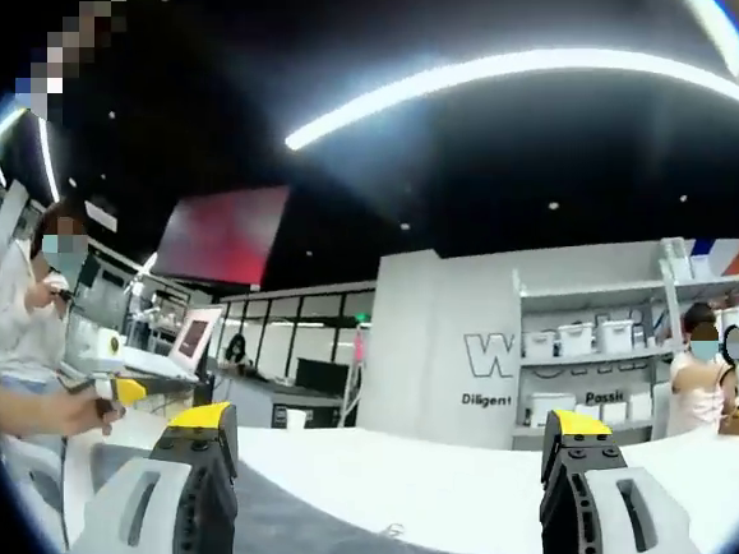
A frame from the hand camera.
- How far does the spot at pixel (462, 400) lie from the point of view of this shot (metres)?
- 2.49 m
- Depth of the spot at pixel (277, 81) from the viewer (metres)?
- 1.59 m
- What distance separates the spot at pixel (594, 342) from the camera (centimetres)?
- 164 cm
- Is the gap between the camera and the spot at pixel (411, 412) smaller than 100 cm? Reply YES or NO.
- NO
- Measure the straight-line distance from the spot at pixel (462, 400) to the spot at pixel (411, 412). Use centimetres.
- 55 cm
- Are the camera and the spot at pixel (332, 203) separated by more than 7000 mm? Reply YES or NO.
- NO
